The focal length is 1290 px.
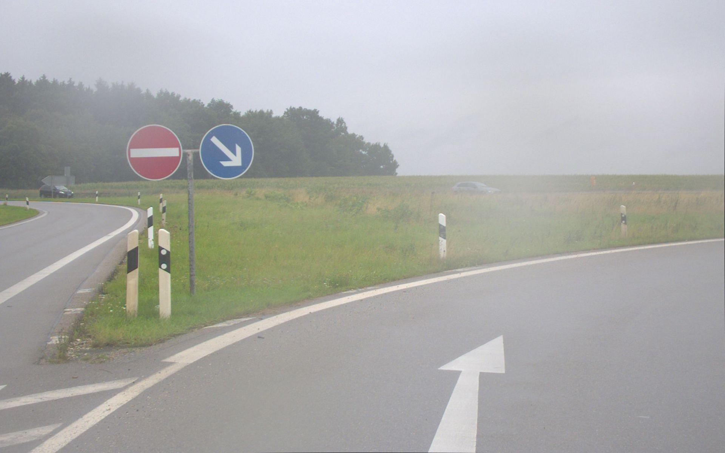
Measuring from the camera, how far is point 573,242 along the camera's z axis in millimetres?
31183

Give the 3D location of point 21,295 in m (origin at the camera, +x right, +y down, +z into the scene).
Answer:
(-4.74, 1.02, 18.15)

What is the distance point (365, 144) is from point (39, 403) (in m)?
9.24

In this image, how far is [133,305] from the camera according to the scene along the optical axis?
56.8ft

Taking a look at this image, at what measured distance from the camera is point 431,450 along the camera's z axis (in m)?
7.80

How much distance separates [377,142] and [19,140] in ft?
15.7

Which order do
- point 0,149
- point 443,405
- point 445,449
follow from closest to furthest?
point 445,449
point 443,405
point 0,149

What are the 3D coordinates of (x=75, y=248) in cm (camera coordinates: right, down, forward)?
(-377, 35, 1718)

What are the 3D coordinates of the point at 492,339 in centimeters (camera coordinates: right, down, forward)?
(140, 124, 1370)

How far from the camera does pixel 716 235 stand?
3502 cm

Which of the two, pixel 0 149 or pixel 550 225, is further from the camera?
pixel 550 225

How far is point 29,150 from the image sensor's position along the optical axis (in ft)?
55.7

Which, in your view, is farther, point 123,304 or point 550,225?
point 550,225

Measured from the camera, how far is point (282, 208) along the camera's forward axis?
1759cm

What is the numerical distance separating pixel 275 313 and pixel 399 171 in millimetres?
3159

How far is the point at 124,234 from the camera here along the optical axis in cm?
1727

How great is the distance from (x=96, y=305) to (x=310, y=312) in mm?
3258

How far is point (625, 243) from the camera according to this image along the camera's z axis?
102 feet

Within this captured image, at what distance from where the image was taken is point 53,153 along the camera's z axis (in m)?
17.1

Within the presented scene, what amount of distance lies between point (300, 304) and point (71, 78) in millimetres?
4242

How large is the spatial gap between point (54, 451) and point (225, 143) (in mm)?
10404

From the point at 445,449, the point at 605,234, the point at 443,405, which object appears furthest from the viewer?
the point at 605,234

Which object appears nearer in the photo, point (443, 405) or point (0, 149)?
point (443, 405)
